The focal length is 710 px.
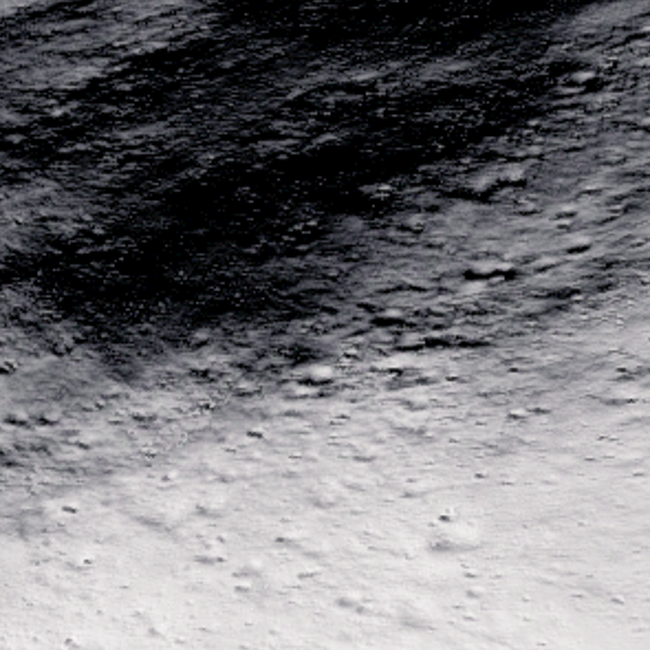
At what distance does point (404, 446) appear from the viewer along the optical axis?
88.1 feet

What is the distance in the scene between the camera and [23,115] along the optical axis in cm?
5545

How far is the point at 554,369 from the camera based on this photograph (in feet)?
89.6

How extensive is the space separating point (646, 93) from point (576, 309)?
49.3 feet

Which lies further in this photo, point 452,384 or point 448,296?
point 448,296

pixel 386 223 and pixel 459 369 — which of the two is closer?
pixel 459 369

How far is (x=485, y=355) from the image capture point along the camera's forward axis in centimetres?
2943

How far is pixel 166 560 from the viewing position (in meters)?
24.5

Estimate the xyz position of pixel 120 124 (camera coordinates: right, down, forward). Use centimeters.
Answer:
(-1508, -1449, 5181)

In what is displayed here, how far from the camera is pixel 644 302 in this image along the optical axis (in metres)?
28.0

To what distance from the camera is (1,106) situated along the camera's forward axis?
5718cm

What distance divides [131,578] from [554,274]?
21377 mm

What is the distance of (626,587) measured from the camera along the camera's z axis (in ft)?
59.7

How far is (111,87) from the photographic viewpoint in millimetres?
55842

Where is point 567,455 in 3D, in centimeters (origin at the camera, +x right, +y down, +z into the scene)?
(800, 439, 2366)

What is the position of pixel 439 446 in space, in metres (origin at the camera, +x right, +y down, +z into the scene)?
(4.20, 4.57, 26.19)

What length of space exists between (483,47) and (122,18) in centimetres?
3470

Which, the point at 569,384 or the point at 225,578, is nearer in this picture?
the point at 225,578

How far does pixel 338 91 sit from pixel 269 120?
486 centimetres

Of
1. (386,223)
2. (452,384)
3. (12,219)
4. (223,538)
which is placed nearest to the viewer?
(223,538)

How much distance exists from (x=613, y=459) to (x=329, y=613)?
404 inches

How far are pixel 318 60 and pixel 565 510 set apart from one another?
38.6 meters

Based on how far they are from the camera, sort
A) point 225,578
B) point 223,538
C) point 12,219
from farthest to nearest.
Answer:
1. point 12,219
2. point 223,538
3. point 225,578
